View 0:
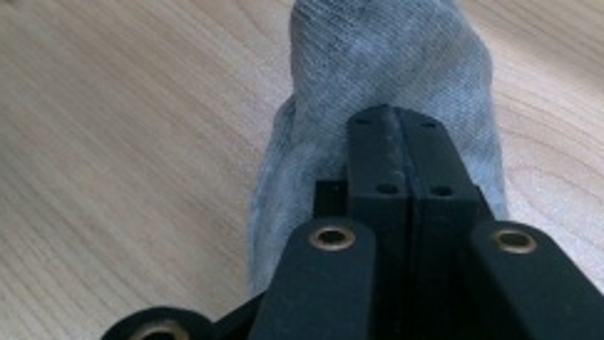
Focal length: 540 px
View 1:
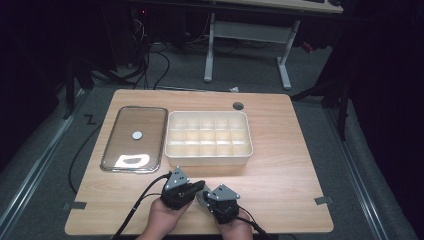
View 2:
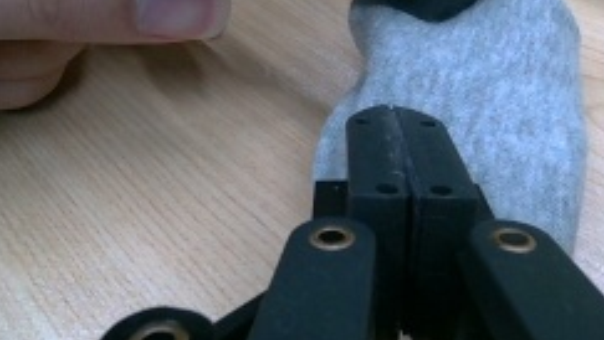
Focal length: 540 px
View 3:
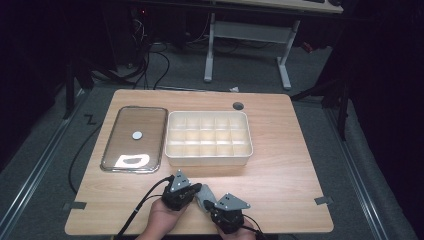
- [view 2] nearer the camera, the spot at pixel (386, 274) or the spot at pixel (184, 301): The spot at pixel (386, 274).
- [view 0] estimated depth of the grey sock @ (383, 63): 9 centimetres.
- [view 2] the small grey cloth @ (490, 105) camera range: 9 centimetres.
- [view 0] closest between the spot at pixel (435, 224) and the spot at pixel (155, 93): The spot at pixel (435, 224).
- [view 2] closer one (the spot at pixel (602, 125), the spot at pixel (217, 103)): The spot at pixel (602, 125).
